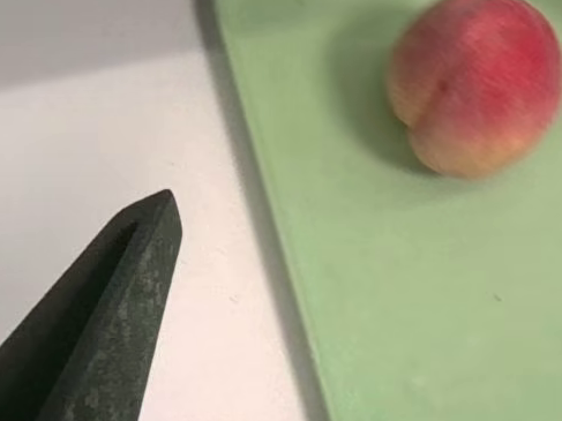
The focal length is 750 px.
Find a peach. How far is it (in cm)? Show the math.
Location: (476, 80)
Endpoints: (436, 1), (520, 158)
Span in pixels = √((520 - 436)² + (158 - 1)²) = 178 px
Real span ≈ 6.8 cm
Distance from the camera = focal length × real span / span in pixels = 750 × 6.8 / 178 = 28.7 cm
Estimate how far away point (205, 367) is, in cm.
29.8
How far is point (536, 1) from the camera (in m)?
0.363
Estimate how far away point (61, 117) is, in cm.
30.0
